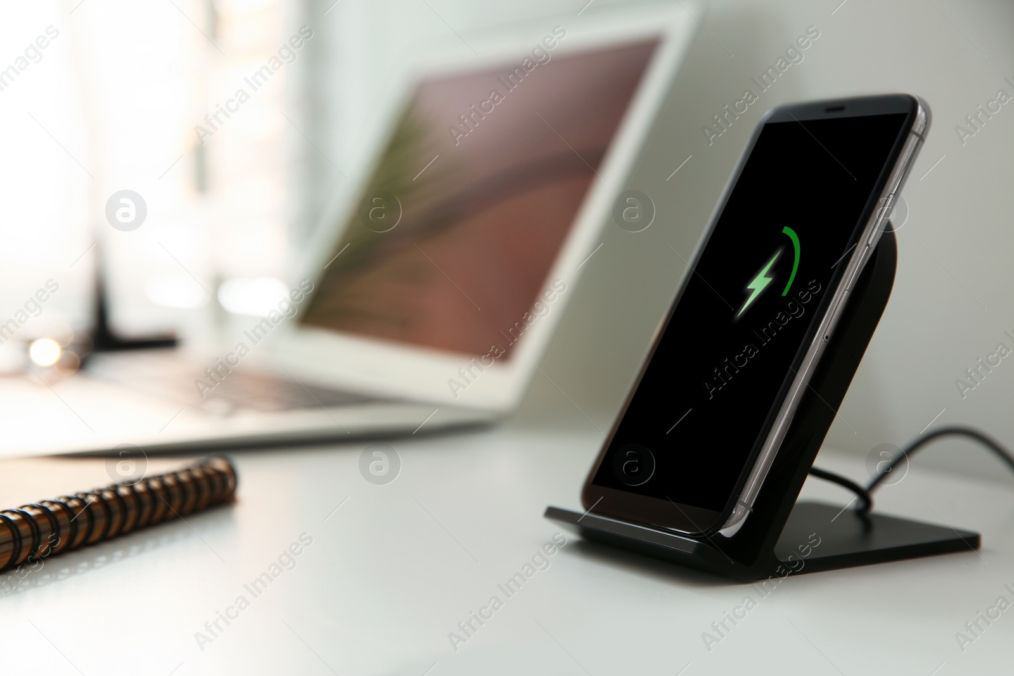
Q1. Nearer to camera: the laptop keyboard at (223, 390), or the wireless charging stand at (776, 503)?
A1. The wireless charging stand sits closer.

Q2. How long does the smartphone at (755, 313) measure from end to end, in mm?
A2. around 148 mm

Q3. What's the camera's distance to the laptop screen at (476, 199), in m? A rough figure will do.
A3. It's roughly 0.67 m from the lens.

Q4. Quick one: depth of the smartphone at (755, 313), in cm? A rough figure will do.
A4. Somewhere near 35 cm.

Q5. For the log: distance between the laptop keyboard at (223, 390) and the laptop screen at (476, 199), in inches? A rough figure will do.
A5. About 8 in.

